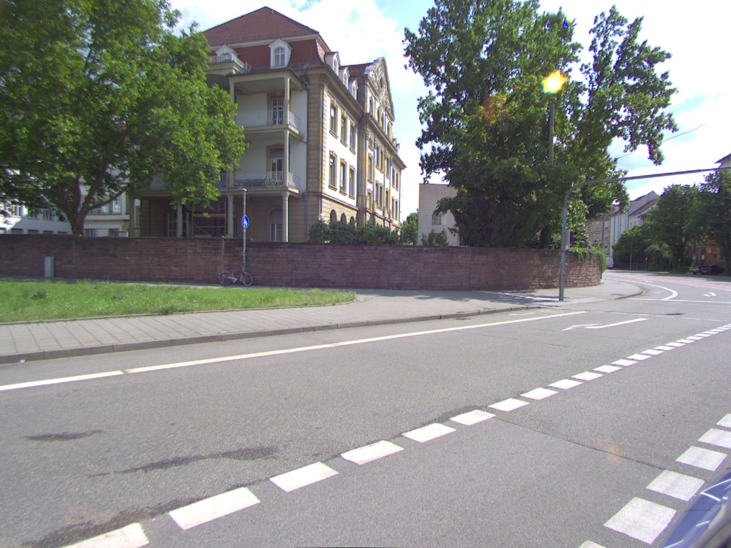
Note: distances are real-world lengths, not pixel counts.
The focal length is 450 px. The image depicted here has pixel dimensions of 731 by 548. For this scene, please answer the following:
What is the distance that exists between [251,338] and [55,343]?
11.3 ft

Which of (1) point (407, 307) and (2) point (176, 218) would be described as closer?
(1) point (407, 307)

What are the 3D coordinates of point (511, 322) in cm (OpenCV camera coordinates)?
(401, 128, 1256)

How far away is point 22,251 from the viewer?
25701 mm

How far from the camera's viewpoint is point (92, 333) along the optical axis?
28.2 ft

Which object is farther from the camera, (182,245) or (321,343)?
(182,245)

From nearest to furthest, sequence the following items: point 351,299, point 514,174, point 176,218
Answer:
point 351,299, point 514,174, point 176,218

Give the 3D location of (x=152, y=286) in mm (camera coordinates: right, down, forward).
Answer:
(-9364, 508, 19690)

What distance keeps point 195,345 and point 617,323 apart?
1089 centimetres

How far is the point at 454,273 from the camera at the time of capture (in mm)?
24407

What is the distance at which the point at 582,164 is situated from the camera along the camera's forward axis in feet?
87.4

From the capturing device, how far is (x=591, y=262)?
32.1 m

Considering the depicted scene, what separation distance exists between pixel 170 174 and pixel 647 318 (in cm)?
2164

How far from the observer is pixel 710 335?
1039 centimetres

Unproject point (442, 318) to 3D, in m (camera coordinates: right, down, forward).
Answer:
(2.25, 1.27, 13.37)

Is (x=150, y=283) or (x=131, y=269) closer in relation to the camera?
(x=150, y=283)

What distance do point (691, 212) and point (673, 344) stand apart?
86974 millimetres

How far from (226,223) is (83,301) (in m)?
21.8

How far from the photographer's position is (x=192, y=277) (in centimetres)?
2301

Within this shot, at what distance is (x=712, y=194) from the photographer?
67.2 m

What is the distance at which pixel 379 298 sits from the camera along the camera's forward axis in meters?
17.1

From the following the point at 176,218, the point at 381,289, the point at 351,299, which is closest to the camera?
the point at 351,299

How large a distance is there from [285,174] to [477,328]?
24.0 m
